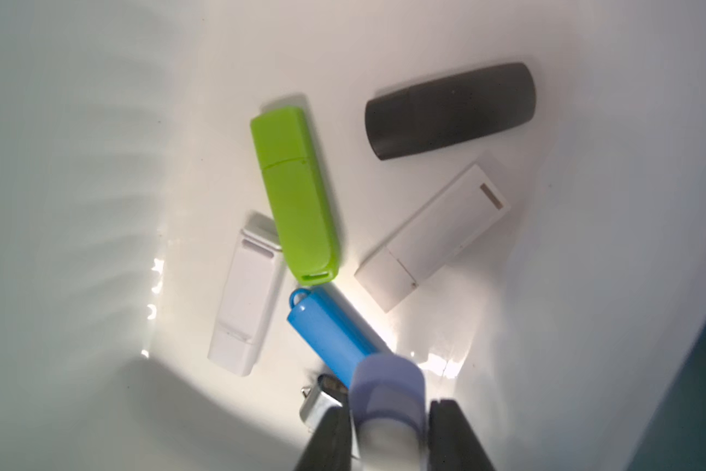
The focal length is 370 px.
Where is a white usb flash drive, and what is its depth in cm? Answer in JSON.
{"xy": [466, 208], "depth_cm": 12.5}
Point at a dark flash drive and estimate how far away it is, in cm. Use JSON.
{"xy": [458, 108], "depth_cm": 11.1}
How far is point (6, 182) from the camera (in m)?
0.094
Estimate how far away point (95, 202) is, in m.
0.119
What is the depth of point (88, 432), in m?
0.133
